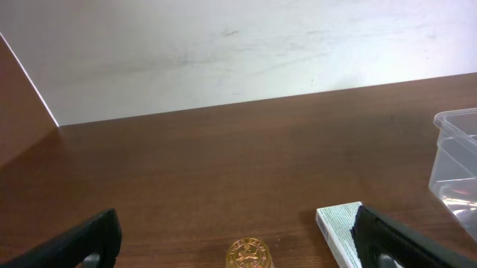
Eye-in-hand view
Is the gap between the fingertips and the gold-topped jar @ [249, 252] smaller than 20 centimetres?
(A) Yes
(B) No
A
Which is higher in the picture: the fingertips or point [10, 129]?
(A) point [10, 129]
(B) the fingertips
A
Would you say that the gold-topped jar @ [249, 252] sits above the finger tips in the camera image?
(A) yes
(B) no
B
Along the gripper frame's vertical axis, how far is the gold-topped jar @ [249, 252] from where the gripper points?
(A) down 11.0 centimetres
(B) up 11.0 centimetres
A
